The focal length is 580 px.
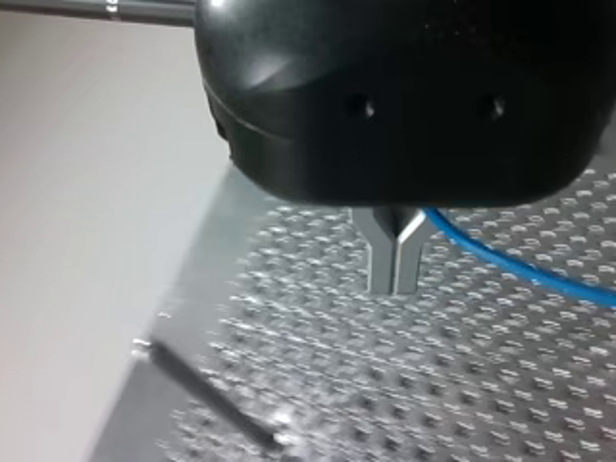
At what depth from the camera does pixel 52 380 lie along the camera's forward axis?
436mm

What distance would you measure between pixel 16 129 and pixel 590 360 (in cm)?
56.4

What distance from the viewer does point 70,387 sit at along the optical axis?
0.43 meters

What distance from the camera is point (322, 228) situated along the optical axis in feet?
1.48

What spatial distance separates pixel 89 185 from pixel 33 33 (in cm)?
27.6

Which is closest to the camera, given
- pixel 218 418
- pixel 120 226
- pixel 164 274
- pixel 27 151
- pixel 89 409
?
pixel 218 418

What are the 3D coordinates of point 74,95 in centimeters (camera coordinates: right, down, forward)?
(-23.9, -13.9, 62.8)

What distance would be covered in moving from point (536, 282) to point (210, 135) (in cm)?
31.7

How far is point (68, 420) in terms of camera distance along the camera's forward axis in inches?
16.36

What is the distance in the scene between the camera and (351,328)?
0.40 meters

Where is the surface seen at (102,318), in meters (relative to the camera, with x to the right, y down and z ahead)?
(-0.155, 0.067, 0.456)

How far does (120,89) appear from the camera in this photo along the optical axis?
620mm

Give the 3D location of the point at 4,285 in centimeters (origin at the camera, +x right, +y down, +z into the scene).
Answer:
(-24.7, 4.5, 49.8)

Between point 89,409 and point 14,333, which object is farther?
point 14,333

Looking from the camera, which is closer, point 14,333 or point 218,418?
point 218,418

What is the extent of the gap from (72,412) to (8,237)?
188 mm

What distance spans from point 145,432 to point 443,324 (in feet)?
0.69

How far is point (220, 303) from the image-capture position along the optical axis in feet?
1.43

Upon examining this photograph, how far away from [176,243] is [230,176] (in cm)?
7.2

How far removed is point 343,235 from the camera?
444mm

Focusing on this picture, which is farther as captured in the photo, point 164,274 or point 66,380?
point 164,274

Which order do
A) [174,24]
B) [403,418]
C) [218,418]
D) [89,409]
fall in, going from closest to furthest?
1. [403,418]
2. [218,418]
3. [89,409]
4. [174,24]

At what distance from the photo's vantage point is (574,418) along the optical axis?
33.6 centimetres
